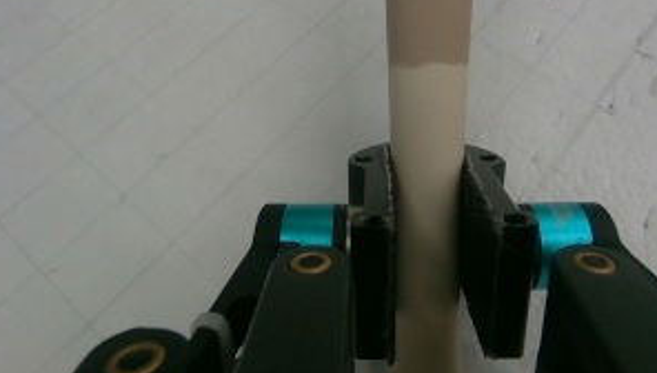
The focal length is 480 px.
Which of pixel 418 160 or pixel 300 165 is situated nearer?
pixel 418 160

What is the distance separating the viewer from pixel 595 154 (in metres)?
0.12

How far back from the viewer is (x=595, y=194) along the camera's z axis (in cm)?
11.0

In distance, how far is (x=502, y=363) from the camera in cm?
8.7

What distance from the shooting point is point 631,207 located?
0.353 feet

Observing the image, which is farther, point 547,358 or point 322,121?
point 322,121

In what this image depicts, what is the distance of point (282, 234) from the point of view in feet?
0.27

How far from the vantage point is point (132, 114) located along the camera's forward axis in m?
0.14

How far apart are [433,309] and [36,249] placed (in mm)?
95

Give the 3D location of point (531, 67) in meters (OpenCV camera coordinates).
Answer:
(0.056, -0.033, 0.128)

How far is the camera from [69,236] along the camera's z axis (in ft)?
0.40

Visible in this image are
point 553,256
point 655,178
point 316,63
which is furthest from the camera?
point 316,63

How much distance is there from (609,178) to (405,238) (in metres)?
0.06

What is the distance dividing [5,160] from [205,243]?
0.203 feet

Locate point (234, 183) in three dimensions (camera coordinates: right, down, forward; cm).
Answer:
(-2.3, -0.1, 12.3)

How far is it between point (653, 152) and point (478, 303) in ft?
0.24

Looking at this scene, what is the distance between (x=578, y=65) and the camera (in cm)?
12.7

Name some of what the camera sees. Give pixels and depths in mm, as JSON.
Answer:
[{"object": "pale shaft", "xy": [431, 12], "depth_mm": 73}]
